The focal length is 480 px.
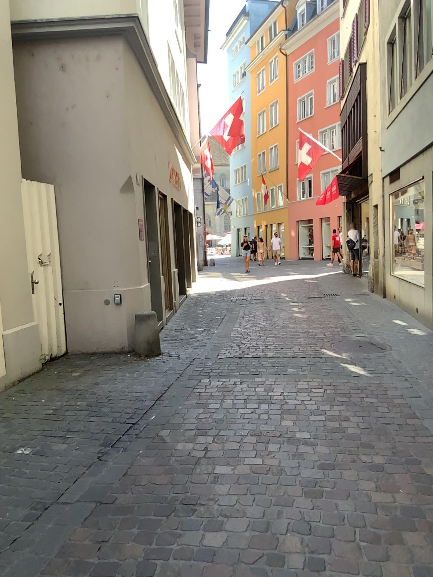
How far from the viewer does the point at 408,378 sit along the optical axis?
4.61 meters

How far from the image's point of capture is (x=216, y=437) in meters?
3.39

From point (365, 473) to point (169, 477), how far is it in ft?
3.76

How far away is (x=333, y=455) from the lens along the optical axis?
305cm

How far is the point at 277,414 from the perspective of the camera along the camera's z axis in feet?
12.4

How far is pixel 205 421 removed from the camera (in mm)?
3707

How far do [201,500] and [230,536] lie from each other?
0.37m

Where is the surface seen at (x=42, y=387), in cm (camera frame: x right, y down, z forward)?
(-170, 99, 470)

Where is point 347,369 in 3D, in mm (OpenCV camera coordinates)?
(1335, 852, 4953)

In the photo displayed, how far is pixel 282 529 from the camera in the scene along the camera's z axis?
7.46 ft

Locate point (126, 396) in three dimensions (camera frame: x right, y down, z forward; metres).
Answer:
(-0.83, 1.00, 4.39)

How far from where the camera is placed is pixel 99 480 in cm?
287

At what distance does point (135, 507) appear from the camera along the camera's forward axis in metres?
2.55

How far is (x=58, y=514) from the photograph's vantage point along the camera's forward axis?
2.53 metres

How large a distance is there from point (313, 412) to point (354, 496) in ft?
4.14
